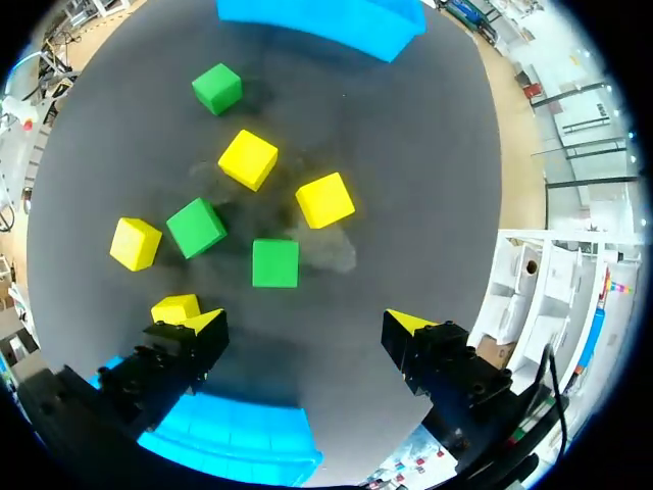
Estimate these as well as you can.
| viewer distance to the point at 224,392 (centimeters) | 16 |
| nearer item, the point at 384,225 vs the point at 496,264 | point at 384,225 |
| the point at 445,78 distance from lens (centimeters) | 19 |
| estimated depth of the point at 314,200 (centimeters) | 14 |
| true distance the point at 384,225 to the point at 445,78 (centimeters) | 24 |
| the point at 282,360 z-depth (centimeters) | 16 |
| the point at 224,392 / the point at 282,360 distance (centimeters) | 7 |
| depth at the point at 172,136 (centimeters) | 14 |
